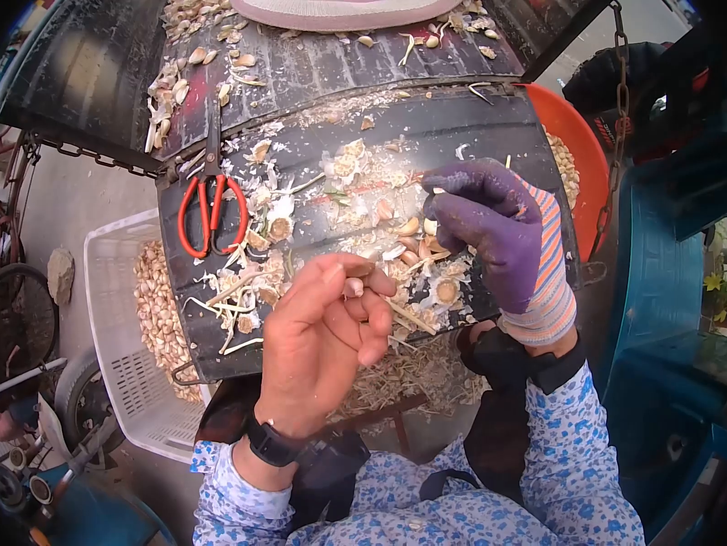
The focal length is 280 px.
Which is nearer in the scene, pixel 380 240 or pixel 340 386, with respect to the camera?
pixel 340 386

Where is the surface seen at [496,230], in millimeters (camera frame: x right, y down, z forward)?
(76, -24, 146)

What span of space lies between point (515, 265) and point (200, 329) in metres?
0.344

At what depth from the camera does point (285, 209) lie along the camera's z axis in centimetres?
28.8

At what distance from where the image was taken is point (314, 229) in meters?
0.294

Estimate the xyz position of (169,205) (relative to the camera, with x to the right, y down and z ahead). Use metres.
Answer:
(-0.259, -0.092, 0.301)

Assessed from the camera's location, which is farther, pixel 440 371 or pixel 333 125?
pixel 440 371

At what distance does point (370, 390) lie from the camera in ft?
2.241

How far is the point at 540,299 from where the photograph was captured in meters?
0.146

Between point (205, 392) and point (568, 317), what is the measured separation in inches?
20.40

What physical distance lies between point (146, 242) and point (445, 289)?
767 millimetres

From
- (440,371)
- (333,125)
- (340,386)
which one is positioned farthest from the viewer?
(440,371)

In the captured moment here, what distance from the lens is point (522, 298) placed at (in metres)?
0.150

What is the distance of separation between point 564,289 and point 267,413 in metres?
0.222

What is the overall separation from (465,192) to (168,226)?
34.9 centimetres

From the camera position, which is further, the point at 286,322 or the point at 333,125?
the point at 333,125

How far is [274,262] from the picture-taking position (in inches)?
11.52

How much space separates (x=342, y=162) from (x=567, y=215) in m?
0.298

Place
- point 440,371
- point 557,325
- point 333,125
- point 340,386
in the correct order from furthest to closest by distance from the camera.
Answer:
point 440,371 > point 333,125 > point 340,386 > point 557,325

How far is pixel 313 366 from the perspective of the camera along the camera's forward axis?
7.00 inches

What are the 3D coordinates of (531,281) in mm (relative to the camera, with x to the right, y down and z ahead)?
(99, 4, 143)

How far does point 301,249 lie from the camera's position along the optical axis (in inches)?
11.71

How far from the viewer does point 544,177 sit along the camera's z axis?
288 mm
